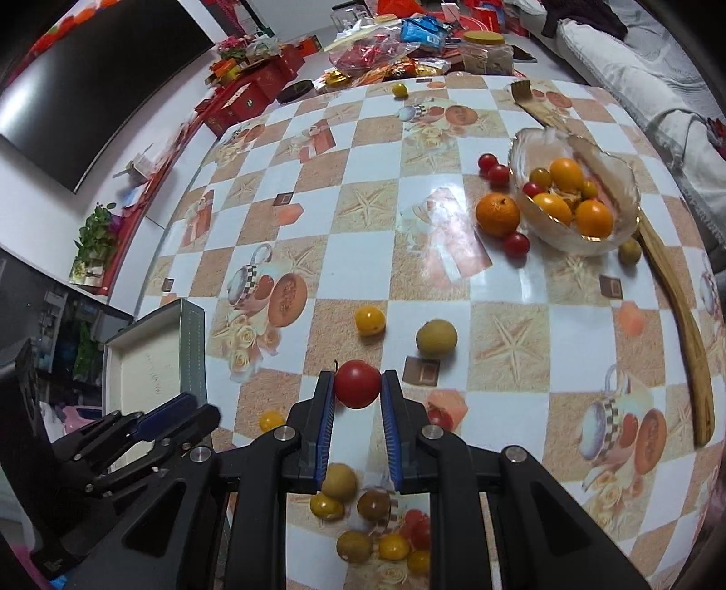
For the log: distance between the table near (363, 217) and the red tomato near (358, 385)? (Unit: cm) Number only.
18.5
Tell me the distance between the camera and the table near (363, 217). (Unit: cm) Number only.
25.4
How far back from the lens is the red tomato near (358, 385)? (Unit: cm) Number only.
11.2
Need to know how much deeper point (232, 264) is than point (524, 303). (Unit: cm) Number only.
11.5
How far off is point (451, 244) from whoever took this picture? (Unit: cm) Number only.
21.4
